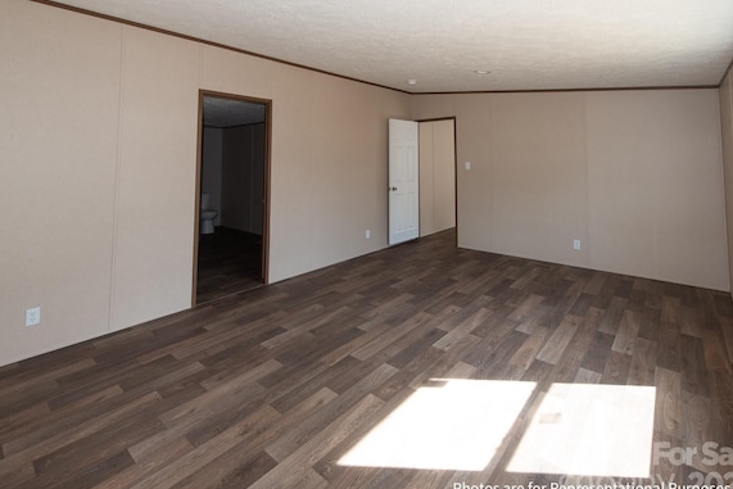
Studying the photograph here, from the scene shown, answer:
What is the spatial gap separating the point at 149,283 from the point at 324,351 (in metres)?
1.77

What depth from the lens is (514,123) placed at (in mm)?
5252

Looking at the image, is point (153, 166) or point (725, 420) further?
point (153, 166)

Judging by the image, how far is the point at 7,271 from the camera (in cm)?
254

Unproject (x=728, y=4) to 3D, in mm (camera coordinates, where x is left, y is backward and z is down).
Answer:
(-2220, -2169, -1471)

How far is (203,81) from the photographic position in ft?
11.5

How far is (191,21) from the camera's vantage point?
2930mm

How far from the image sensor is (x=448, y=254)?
5635 millimetres

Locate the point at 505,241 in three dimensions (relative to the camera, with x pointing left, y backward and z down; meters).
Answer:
(-2.14, -5.54, -0.04)

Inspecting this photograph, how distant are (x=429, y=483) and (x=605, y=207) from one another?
14.5 ft

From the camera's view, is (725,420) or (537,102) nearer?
(725,420)

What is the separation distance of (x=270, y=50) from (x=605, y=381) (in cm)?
404

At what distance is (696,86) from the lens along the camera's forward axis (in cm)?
395

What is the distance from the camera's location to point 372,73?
455 centimetres

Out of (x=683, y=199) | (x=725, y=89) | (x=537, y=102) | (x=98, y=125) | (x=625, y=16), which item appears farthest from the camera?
(x=537, y=102)

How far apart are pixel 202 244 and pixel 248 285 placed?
2.71 metres

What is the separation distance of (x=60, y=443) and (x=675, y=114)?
6072 mm

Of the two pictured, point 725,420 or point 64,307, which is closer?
point 725,420

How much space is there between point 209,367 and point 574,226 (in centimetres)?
470

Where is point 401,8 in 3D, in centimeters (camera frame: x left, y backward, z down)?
(-25, -255, -166)

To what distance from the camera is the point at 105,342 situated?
293 cm

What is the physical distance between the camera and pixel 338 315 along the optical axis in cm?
343

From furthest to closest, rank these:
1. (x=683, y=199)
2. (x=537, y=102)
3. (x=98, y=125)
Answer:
(x=537, y=102)
(x=683, y=199)
(x=98, y=125)
